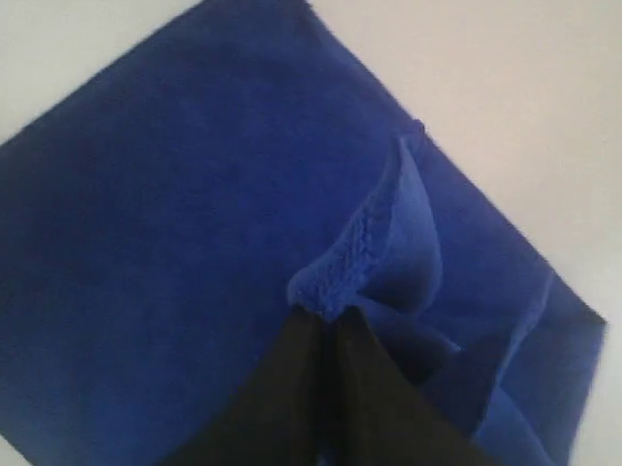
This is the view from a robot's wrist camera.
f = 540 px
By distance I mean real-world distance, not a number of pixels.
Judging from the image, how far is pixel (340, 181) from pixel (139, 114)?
12.1 centimeters

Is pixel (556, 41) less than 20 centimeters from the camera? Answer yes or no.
no

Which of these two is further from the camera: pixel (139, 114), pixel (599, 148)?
pixel (599, 148)

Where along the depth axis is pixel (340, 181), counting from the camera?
32.1 centimeters

